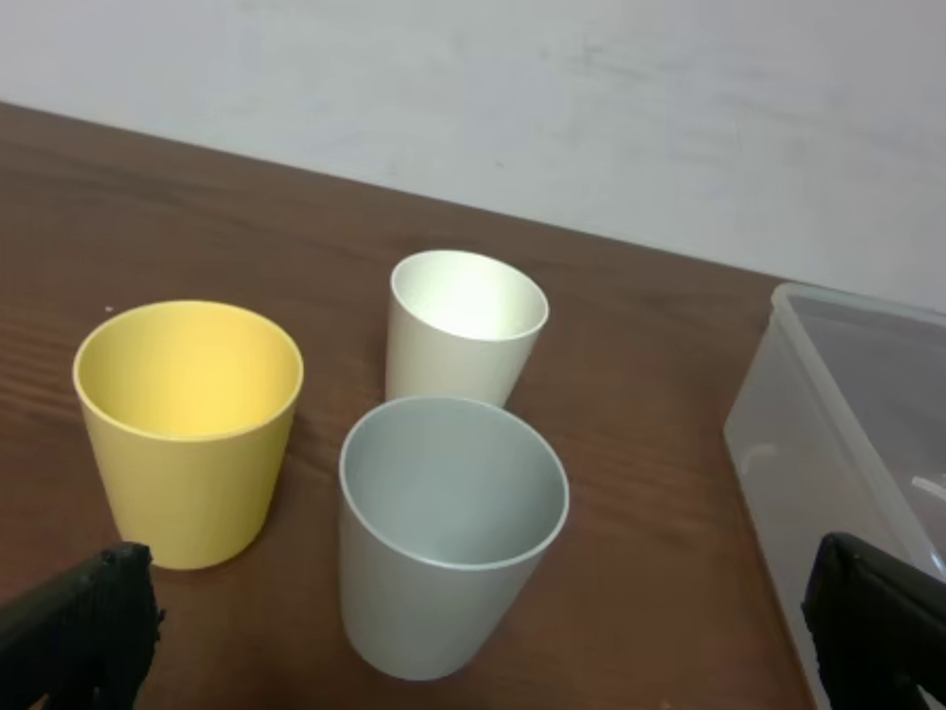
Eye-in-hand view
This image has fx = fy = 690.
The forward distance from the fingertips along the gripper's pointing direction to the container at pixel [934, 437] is 27.0 cm.
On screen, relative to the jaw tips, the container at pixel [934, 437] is higher.
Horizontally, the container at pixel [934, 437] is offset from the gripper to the right.
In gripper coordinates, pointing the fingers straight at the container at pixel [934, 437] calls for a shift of 28.1 cm right and 16.5 cm down.
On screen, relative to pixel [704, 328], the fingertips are lower.
